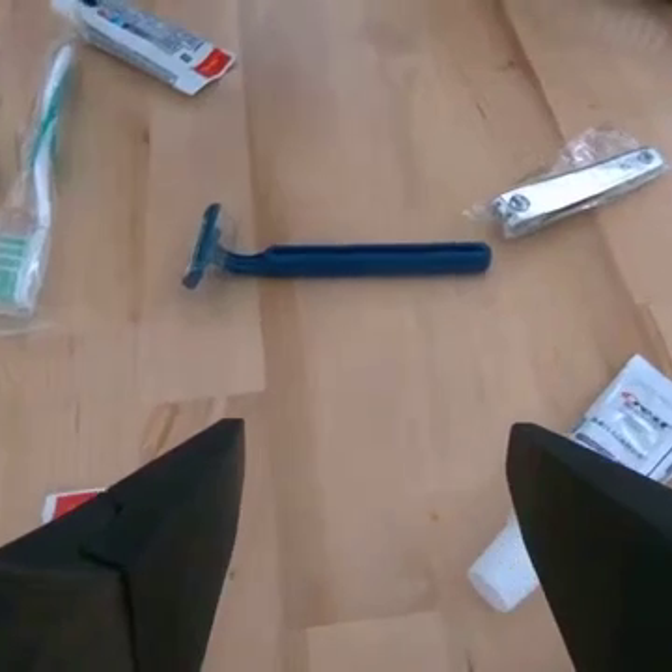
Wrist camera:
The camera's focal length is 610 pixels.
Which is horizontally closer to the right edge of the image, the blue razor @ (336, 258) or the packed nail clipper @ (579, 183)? the packed nail clipper
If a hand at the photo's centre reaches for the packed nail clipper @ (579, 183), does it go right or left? right
